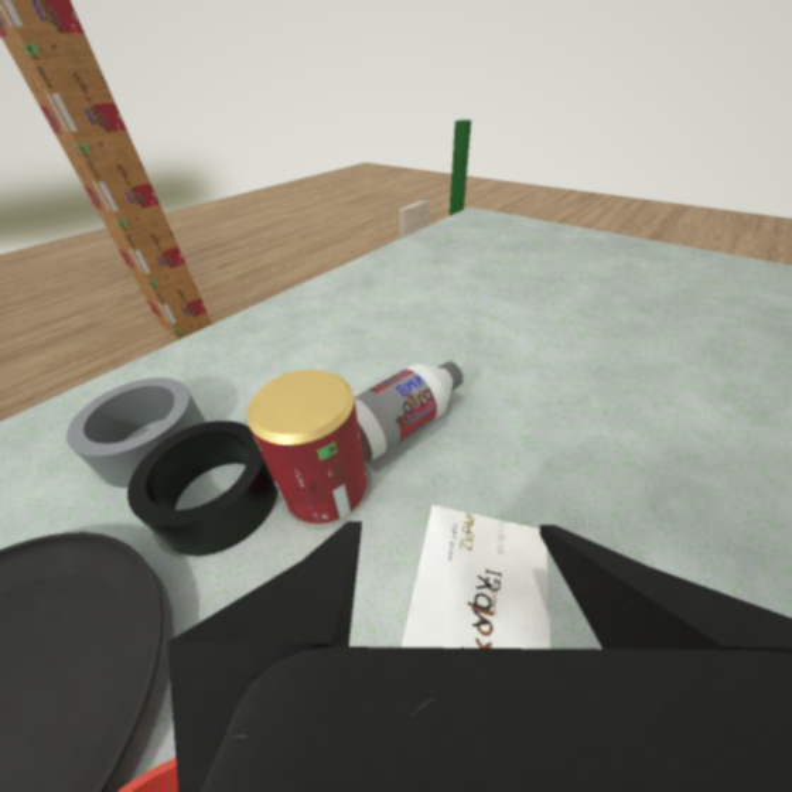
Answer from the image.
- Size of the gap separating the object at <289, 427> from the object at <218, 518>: 0.006 m
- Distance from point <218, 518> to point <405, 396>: 0.176 m
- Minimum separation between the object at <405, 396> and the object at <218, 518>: 0.070 m
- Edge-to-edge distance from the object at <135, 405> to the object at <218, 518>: 0.009 m
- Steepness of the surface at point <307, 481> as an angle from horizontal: 90°
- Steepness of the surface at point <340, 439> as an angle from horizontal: 90°
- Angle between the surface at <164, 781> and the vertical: 10°
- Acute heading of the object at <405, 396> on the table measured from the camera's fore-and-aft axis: 52°
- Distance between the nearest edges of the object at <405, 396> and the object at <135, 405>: 0.139 m
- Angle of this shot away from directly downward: 47°
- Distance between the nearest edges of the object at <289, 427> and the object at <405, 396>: 0.006 m
